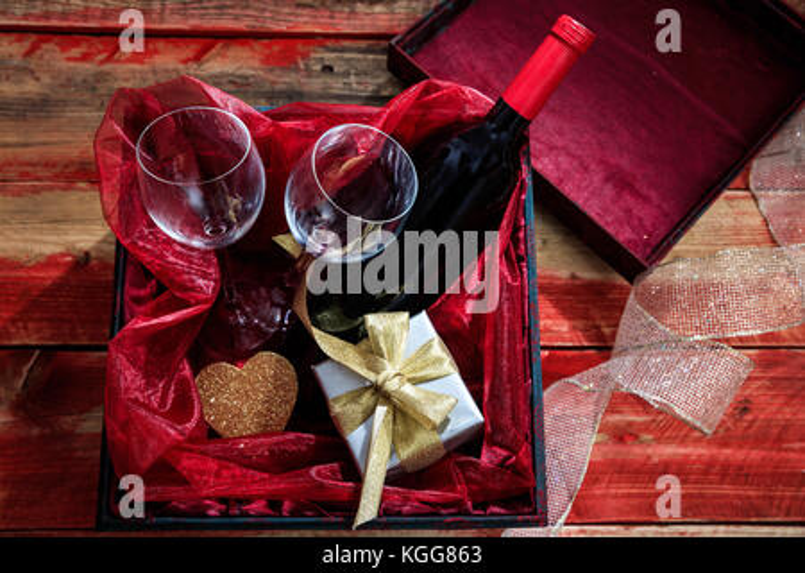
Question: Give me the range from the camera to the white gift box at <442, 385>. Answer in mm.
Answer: 738 mm.

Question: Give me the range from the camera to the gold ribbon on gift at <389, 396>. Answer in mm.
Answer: 726 mm.

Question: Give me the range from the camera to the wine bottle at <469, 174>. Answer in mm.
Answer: 784 mm.

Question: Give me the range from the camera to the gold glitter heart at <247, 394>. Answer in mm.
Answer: 768 mm.

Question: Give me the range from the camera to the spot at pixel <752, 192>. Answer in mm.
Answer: 925 mm.

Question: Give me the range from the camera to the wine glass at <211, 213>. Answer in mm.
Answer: 734 mm.

